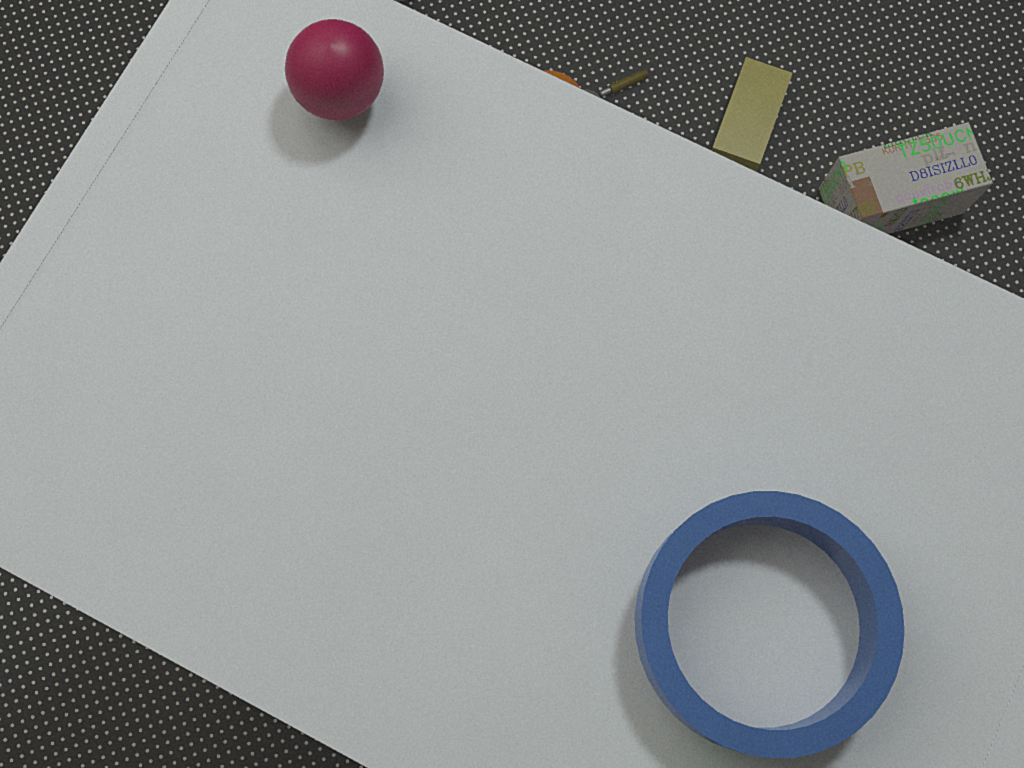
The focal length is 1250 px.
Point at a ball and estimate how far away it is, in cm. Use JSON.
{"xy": [334, 69], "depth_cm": 48.5}
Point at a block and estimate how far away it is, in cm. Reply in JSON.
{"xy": [751, 113], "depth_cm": 118.1}
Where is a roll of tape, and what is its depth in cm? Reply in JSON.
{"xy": [868, 600], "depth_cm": 45.9}
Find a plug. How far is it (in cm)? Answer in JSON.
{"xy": [625, 83], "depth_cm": 120.9}
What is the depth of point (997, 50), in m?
1.229
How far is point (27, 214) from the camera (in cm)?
118.5
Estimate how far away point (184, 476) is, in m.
0.486
